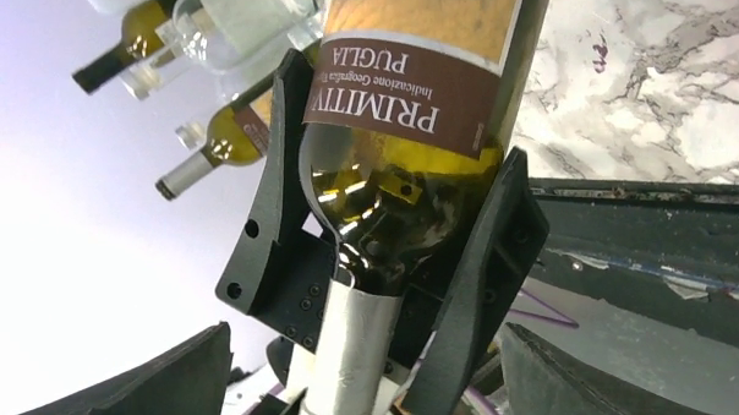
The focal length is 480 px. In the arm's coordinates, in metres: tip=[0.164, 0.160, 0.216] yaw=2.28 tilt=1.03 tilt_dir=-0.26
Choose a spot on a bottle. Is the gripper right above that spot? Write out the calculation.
Bottle: at (426, 54)
Spot straight below the gripper: (495, 231)
Gap right in the image: about -0.049 m
Gap up in the image: about 0.029 m
Image right, in the arm's axes = (cos(yaw), sin(yaw)) = (cos(2.28), sin(2.28)) = (-0.651, 0.759)
Image up, in the arm's axes = (-sin(yaw), cos(yaw)) = (-0.759, -0.651)
Move = gap right * image right + gap up * image up = -0.049 * (-0.651, 0.759) + 0.029 * (-0.759, -0.651) = (0.010, -0.056) m
Goal = tip + move = (0.164, 0.160) + (0.010, -0.056) = (0.174, 0.104) m
Distance to move = sqrt(0.010^2 + (-0.056)^2) = 0.057 m
Lined up (within 0.02 m)? 0.057 >= 0.02, so no
